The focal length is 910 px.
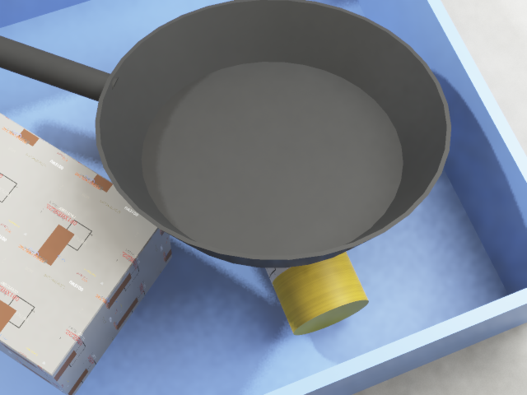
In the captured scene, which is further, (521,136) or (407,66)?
(521,136)

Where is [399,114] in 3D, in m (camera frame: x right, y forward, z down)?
(0.099, 0.664, -0.060)

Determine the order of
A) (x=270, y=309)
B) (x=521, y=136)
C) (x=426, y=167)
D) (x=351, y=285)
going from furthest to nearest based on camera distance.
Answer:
(x=521, y=136), (x=270, y=309), (x=351, y=285), (x=426, y=167)

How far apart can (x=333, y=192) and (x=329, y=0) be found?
0.791 feet

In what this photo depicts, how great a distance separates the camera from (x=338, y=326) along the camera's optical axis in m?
0.69

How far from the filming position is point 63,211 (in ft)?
2.03

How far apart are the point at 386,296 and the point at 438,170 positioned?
150 mm

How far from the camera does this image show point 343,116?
67.3 centimetres

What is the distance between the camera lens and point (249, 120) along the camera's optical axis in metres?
0.67

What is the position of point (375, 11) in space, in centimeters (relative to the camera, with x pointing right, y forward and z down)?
(9.4, 77.1, -15.7)

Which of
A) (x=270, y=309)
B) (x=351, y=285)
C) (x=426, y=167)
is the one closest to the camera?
(x=426, y=167)

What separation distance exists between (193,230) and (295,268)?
0.09 m

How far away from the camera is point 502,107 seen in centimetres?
77.4

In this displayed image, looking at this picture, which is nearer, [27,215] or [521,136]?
[27,215]

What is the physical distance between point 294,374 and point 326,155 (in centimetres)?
16.6

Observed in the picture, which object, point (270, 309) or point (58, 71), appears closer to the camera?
point (58, 71)

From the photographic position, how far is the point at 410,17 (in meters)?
0.71

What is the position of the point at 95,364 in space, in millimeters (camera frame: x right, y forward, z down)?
(-123, 669, 122)

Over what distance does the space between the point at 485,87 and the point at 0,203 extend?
345 mm

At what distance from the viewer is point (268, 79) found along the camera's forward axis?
0.70 metres

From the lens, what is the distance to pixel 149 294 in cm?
69.5

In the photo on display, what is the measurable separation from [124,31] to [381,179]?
277 mm

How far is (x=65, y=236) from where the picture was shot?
2.008 feet
